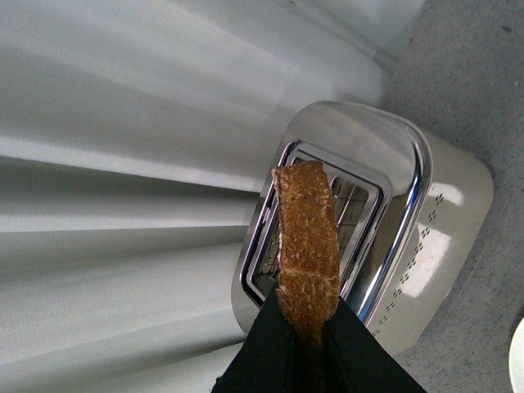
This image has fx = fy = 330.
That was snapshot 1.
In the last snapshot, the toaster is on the right.
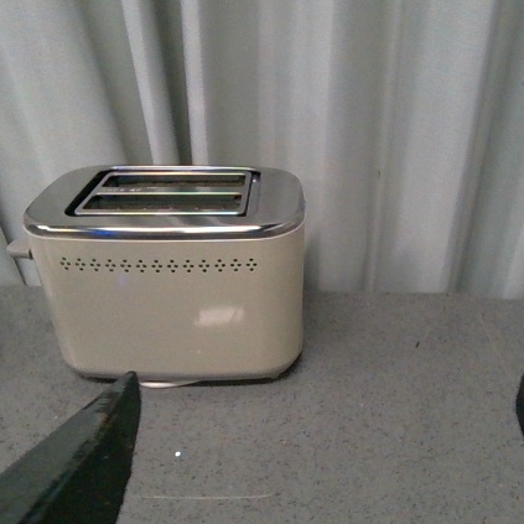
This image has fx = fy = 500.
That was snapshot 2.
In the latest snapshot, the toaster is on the left.
